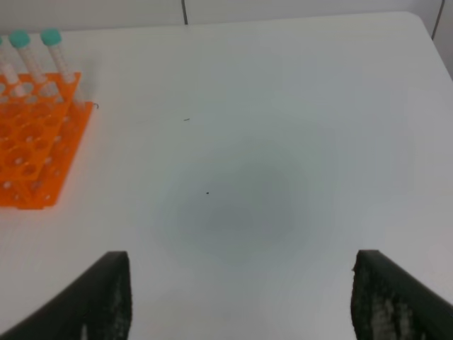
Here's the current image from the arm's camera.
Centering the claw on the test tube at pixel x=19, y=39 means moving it 21.3 centimetres to the left and 2.4 centimetres up.
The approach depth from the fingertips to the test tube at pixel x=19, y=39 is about 39.1 centimetres.
